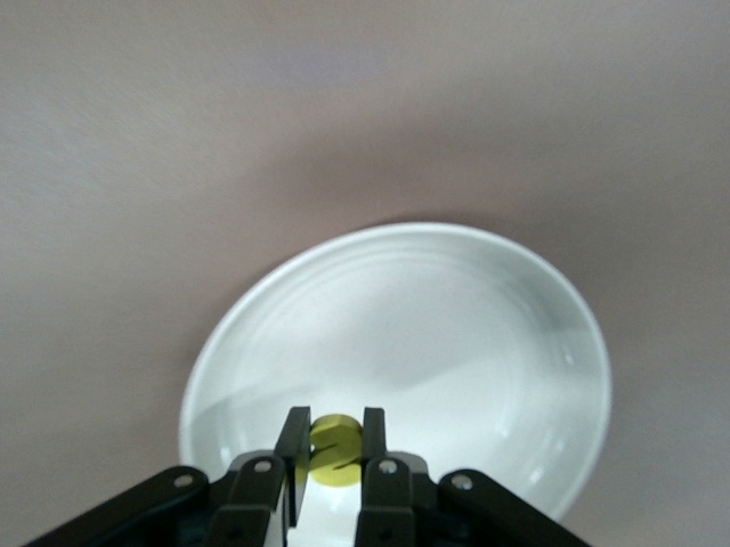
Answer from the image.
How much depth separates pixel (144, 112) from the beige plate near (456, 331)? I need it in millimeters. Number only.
37
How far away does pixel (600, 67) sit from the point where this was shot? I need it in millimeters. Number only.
193
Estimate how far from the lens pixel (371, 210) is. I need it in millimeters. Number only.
198
